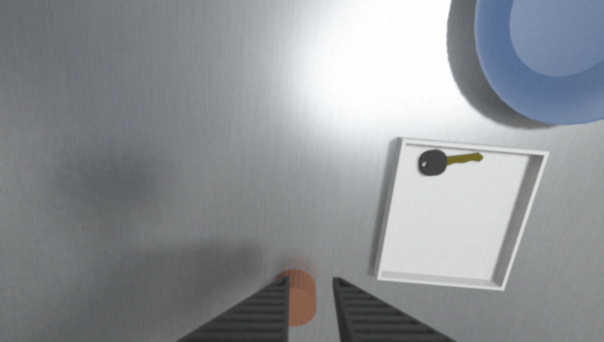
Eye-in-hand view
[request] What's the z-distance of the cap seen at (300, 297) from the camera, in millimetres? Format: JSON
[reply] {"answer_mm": 225}
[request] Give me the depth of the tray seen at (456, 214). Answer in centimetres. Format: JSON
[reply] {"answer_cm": 22.6}
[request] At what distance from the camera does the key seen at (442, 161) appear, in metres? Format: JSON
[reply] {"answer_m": 0.211}
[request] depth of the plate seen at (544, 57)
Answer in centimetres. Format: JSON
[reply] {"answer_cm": 19.2}
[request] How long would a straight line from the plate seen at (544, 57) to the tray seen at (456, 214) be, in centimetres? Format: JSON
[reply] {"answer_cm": 12.4}
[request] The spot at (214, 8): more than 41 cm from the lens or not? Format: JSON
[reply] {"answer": false}
